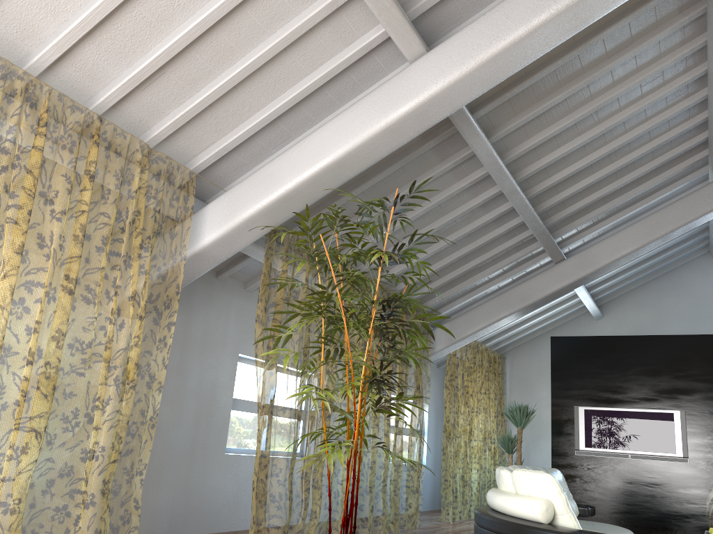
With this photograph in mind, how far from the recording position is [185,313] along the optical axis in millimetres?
5358

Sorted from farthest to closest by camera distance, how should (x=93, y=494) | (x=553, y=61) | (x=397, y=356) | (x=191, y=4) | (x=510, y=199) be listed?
(x=93, y=494) > (x=510, y=199) > (x=553, y=61) > (x=397, y=356) > (x=191, y=4)

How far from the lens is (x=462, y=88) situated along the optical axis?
3802 millimetres

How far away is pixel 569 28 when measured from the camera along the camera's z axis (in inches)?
144

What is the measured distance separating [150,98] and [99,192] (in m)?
5.86

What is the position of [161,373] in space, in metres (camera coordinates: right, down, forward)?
(-2.57, 1.41, 8.15)

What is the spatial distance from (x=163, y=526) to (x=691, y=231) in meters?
7.73

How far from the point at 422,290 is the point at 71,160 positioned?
5443 millimetres

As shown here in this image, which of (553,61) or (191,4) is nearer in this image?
(191,4)

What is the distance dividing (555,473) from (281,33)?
167 inches

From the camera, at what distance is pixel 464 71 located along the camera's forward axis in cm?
370

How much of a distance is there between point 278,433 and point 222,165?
5097 mm

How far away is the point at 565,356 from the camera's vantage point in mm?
8701

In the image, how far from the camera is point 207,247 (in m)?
4.35

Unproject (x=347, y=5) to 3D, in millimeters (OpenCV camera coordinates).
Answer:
(-57, -1577, 3714)

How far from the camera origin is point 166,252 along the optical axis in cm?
889

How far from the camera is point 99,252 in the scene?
9.05m

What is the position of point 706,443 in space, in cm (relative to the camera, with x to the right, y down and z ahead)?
(431, 218, 760)

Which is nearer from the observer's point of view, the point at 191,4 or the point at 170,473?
the point at 191,4

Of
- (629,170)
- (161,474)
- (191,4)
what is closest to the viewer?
(191,4)

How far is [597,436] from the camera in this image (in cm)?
817

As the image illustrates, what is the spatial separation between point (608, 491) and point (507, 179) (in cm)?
483
